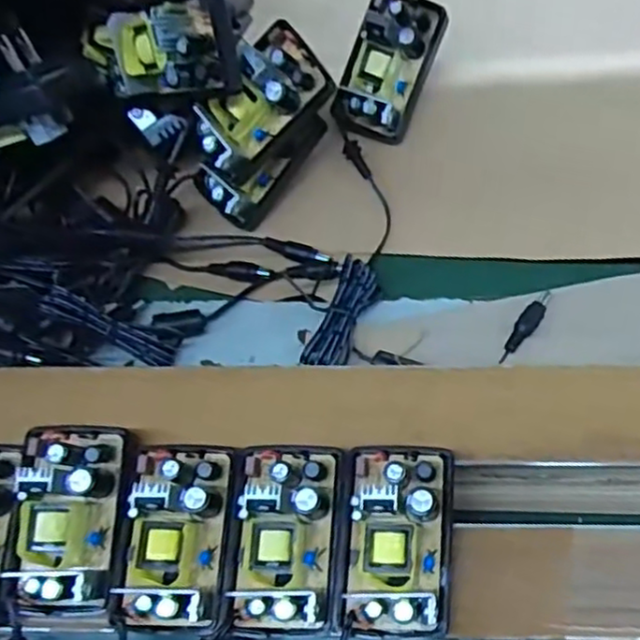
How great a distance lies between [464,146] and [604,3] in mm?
132

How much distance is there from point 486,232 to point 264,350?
0.483 feet

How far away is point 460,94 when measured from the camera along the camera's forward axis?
436 mm

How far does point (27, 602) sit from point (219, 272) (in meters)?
0.207

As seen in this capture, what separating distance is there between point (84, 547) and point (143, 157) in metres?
0.238

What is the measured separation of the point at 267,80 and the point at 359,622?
0.276 meters

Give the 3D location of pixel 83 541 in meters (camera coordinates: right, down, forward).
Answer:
(-0.100, 0.098, 0.310)

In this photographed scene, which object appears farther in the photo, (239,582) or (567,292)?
(567,292)

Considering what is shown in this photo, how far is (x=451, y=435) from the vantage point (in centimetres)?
30.6

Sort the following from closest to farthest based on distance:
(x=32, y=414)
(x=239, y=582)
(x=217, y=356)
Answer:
1. (x=239, y=582)
2. (x=32, y=414)
3. (x=217, y=356)

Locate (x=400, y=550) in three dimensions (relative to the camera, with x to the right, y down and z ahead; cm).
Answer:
(3.4, 9.8, 27.8)

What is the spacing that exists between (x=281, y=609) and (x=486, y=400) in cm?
12.7

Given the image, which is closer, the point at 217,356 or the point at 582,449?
the point at 582,449

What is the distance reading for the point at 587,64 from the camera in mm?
428

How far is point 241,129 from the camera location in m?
0.405

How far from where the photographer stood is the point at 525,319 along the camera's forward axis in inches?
14.22

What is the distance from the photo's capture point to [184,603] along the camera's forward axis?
278mm

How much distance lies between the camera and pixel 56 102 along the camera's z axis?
0.384 meters

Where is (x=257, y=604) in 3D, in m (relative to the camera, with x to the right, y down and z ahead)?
(-0.025, 0.119, 0.278)

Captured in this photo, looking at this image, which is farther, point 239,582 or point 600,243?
point 600,243

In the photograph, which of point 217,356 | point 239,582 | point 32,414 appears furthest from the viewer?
point 217,356

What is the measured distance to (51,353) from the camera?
0.376m

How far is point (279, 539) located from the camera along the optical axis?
0.290m
